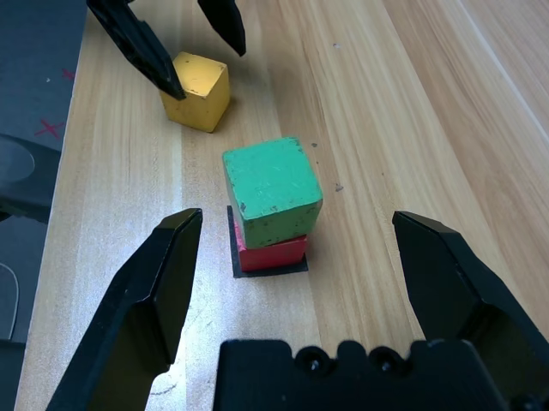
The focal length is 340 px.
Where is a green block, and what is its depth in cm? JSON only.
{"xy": [272, 190], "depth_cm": 16.9}
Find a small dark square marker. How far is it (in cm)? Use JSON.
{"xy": [291, 268], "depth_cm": 22.9}
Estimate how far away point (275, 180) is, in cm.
17.2
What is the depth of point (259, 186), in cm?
17.0
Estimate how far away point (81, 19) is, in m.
1.46
